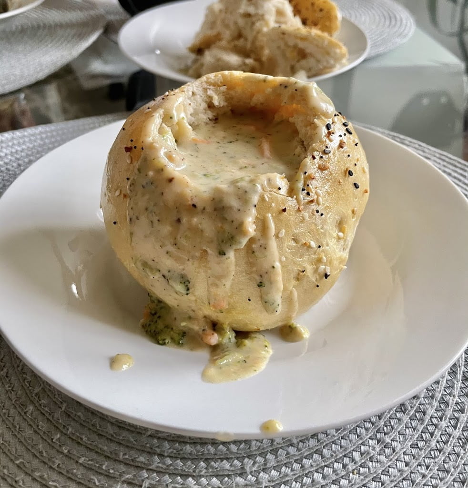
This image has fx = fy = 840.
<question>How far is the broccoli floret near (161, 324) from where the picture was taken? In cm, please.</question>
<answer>about 35.7 cm</answer>
